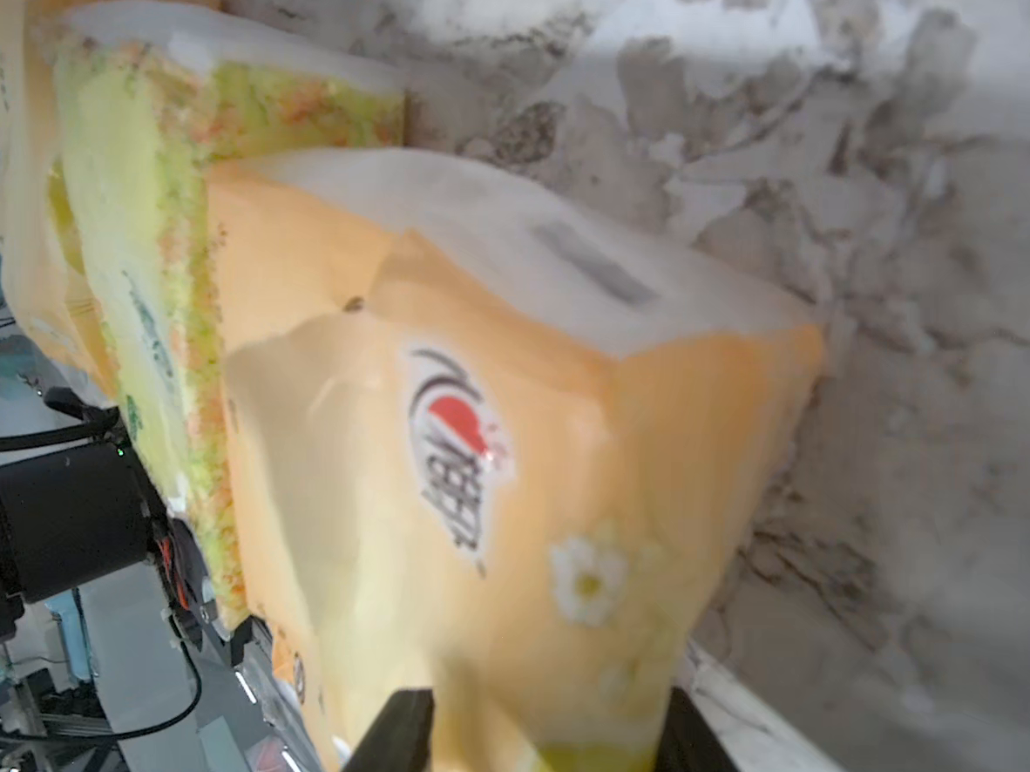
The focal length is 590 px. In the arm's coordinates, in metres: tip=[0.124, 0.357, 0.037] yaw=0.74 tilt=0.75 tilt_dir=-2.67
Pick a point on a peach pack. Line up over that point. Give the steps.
Peach pack: pixel (495, 439)
Spot straight below the gripper: (523, 729)
Offset right in the image ≈ 0.010 m, ignoring height (the point only appears left of the landing spot because of the viewpoint)
Offset up in the image ≈ 0.054 m
Image right, in the arm's axes = (cos(yaw), sin(yaw)) = (cos(0.74), sin(0.74)) = (0.738, 0.674)
Image up, in the arm's axes = (-sin(yaw), cos(yaw)) = (-0.674, 0.738)
Move = offset right × image right + offset up × image up = 0.010 × (0.738, 0.674) + 0.054 × (-0.674, 0.738) = (-0.029, 0.047) m
Target = tip + move = (0.124, 0.357) + (-0.029, 0.047) = (0.095, 0.404) m
Distance to move = √((-0.029)² + 0.047²) = 0.055 m
Lined up before moving (within 0.02 m)? 0.055 ≥ 0.02, so no
